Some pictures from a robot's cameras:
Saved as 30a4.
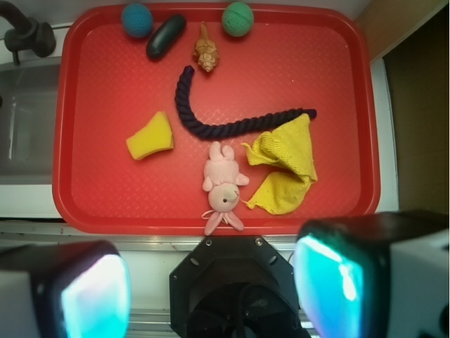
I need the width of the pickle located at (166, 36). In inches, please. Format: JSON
{"answer_in": 1.0}
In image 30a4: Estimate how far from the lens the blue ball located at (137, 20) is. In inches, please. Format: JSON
{"answer_in": 10.7}
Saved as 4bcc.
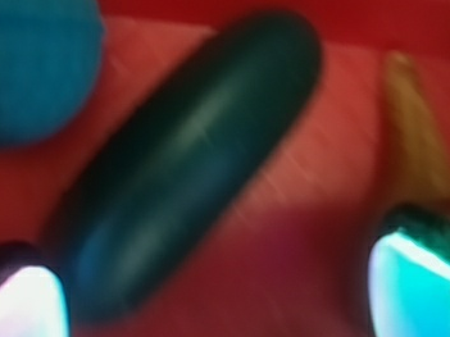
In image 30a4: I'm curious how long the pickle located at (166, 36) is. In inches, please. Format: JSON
{"answer_in": 2.8}
